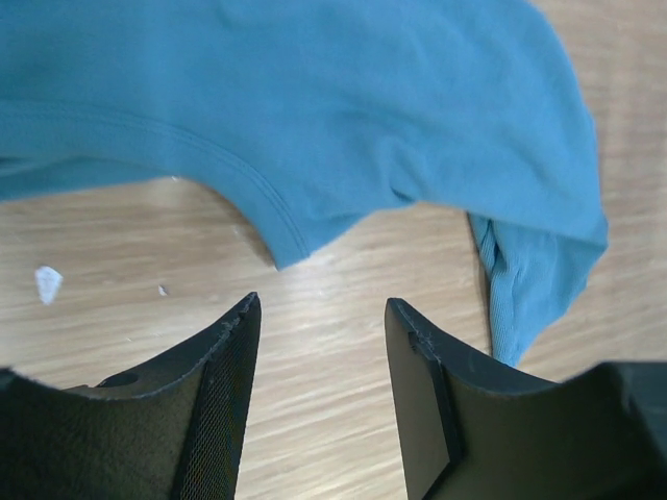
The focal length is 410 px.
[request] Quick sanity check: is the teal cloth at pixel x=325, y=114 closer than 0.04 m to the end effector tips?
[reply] No
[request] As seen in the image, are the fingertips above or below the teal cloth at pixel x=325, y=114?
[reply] Below
